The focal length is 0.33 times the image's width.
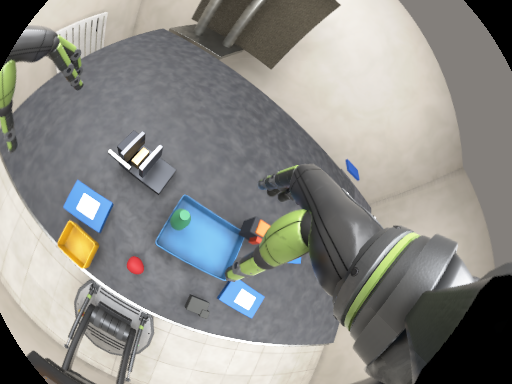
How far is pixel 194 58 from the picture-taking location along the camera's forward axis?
0.701m

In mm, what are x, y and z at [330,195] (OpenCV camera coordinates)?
(44, 2, 93)

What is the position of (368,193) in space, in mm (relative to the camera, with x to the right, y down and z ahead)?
(1762, 23, 2270)

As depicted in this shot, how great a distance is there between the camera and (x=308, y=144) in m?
1.002

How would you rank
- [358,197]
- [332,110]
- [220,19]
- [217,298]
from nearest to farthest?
[217,298], [220,19], [358,197], [332,110]

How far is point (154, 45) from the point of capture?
570 mm

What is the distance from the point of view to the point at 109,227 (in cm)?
32.7

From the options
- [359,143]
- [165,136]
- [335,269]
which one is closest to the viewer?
[335,269]

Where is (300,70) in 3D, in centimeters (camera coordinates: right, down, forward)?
(44.2, -120.6, 135.3)

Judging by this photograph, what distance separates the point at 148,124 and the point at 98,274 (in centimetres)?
49.1

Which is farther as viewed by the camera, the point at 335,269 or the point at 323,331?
the point at 323,331

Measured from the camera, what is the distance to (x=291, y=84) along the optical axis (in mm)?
1511

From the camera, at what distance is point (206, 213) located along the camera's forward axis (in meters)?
0.490

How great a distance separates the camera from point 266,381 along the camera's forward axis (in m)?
0.966

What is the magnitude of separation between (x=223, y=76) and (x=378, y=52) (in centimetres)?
143.3

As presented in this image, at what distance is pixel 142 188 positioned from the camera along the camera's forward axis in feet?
1.361

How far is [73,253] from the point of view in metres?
0.235

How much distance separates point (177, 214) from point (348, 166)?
149.0 cm

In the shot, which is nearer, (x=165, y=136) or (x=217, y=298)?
(x=217, y=298)

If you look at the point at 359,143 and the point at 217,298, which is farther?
the point at 359,143

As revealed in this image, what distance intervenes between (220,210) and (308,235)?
471 mm

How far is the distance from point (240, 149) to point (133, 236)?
0.499 metres

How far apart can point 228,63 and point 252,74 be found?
1.015ft
